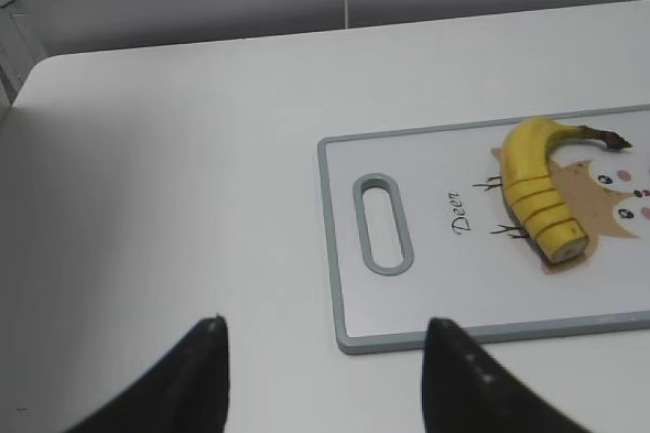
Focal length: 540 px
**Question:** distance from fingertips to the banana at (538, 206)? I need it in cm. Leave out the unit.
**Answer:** 33.9

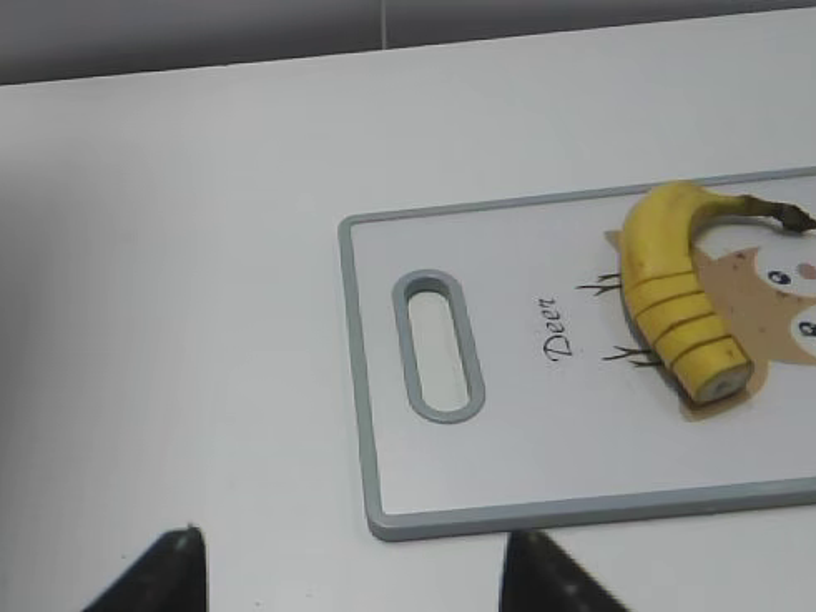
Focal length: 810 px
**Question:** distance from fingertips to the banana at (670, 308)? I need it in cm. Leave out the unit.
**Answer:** 34.0

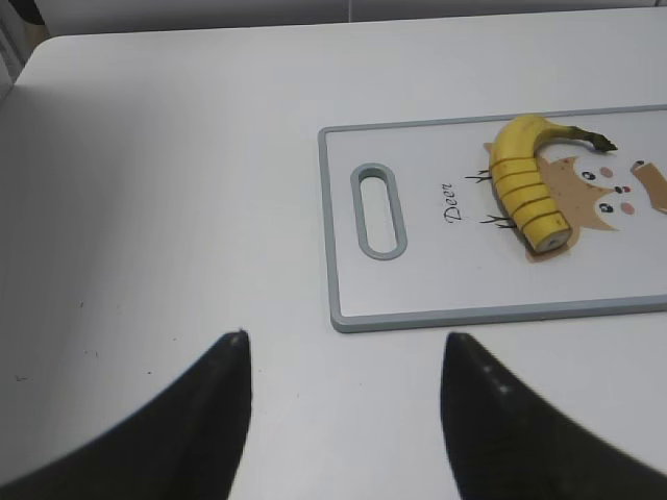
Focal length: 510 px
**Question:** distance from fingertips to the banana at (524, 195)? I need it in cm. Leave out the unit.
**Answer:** 33.4

